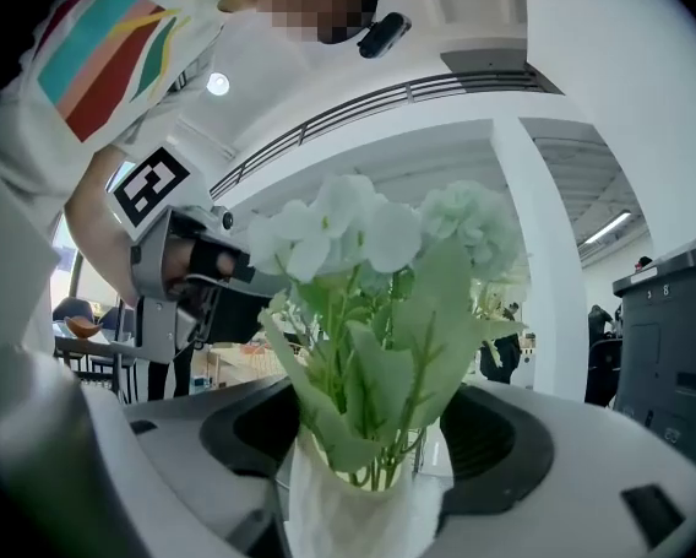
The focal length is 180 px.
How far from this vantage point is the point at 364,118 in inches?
59.24

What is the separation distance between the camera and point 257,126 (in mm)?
3217

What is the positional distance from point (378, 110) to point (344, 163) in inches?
35.93

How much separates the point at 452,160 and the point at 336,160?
1.246 meters

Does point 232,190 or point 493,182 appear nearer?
point 493,182

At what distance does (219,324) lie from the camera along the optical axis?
0.145 m

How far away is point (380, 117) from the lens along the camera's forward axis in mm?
1408

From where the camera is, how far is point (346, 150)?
148.6 centimetres

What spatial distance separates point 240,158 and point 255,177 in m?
2.182

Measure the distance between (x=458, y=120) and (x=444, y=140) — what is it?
0.207 meters

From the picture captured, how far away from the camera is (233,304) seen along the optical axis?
0.143 meters

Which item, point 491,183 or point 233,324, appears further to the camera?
point 491,183

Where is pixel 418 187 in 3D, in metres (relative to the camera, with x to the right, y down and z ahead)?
(0.885, -1.187, 2.134)

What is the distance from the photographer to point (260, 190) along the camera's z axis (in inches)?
83.02

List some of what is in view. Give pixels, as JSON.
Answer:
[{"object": "white vase", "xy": [357, 521]}, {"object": "grey bin", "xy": [689, 335]}, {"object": "flowers", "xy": [375, 275]}]

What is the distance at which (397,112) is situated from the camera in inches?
52.31

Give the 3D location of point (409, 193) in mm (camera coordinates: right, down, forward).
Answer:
(815, -1161, 2279)

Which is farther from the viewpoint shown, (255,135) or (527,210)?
(255,135)
